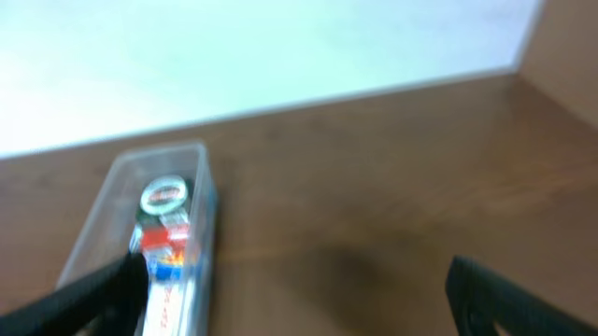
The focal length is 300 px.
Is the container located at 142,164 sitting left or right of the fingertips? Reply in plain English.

Left, I think.

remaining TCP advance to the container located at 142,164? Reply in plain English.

About 313 mm, forward only.

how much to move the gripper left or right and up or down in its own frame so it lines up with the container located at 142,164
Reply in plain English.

Move 218 mm left and 102 mm down.

